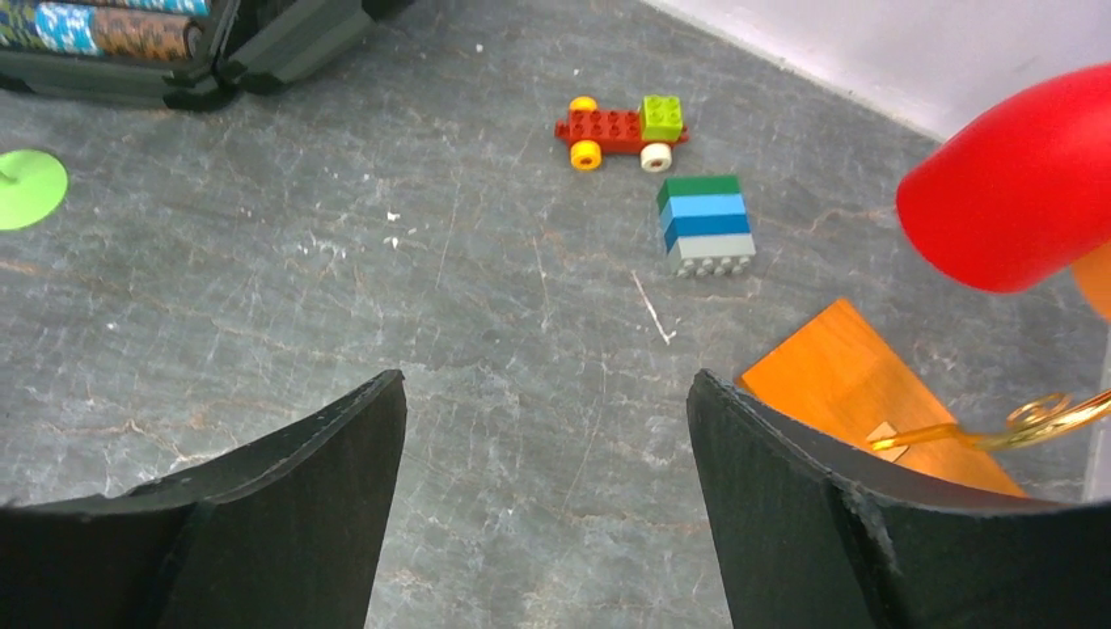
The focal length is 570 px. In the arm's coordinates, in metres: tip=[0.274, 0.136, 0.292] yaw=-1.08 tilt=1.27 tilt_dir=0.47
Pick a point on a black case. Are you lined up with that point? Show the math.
Black case: at (271, 39)
Going straight down, the gripper lands at: (518, 485)
Gap right in the picture ≈ -0.191 m
Gap up in the picture ≈ 0.300 m
Picture right, in the arm's axes = (cos(yaw), sin(yaw)) = (cos(-1.08), sin(-1.08)) = (0.471, -0.882)
Picture up, in the arm's axes = (-sin(yaw), cos(yaw)) = (0.882, 0.471)
Move = gap right × picture right + gap up × picture up = -0.191 × (0.471, -0.882) + 0.300 × (0.882, 0.471) = (0.175, 0.310) m
Target = tip + move = (0.274, 0.136) + (0.175, 0.310) = (0.449, 0.446) m
Distance to move = √(0.175² + 0.310²) = 0.356 m
Lined up (within 0.02 m)? 0.356 ≥ 0.02, so no
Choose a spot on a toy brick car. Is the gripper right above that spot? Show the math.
Toy brick car: at (646, 131)
Going straight down, the gripper lands at: (518, 485)
Gap right in the picture ≈ 0.102 m
Gap up in the picture ≈ 0.290 m
Picture right, in the arm's axes = (cos(yaw), sin(yaw)) = (cos(-1.08), sin(-1.08)) = (0.471, -0.882)
Picture up, in the arm's axes = (-sin(yaw), cos(yaw)) = (0.882, 0.471)
Move = gap right × picture right + gap up × picture up = 0.102 × (0.471, -0.882) + 0.290 × (0.882, 0.471) = (0.304, 0.047) m
Target = tip + move = (0.274, 0.136) + (0.304, 0.047) = (0.578, 0.183) m
Distance to move = √(0.304² + 0.047²) = 0.308 m
Lined up (within 0.02 m)? 0.308 ≥ 0.02, so no
